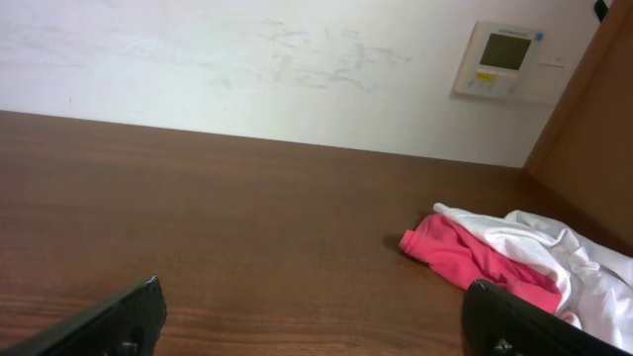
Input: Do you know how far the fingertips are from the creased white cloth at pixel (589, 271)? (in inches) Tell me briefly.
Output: My estimate: 15.4 in.
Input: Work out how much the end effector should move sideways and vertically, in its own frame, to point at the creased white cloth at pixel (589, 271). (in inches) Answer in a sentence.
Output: The gripper should go 11.6 in right and 6.4 in down.
